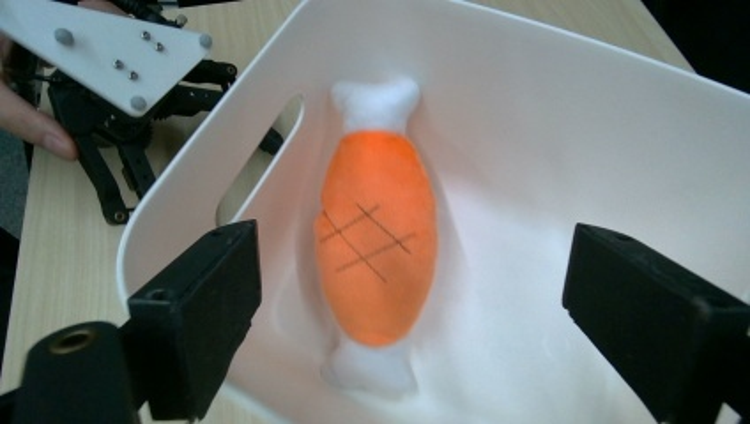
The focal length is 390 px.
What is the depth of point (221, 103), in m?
0.153
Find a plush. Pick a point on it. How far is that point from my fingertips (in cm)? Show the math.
Where the fingertips would meet: at (404, 234), depth ≈ 11.2 cm
Plush: at (375, 227), depth ≈ 22.6 cm
Ahead = object depth − fingertip depth = 22.6 − 11.2 = 11.4 cm
Right of the fingertips ≈ -0.8 cm
Down from the fingertips ≈ 0.2 cm
Distance = √(ahead² + right² + down²) = √(11.4² + (-0.8)² + 0.2²) = 11.4 cm
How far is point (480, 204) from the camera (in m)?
0.293
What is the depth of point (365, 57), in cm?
22.5
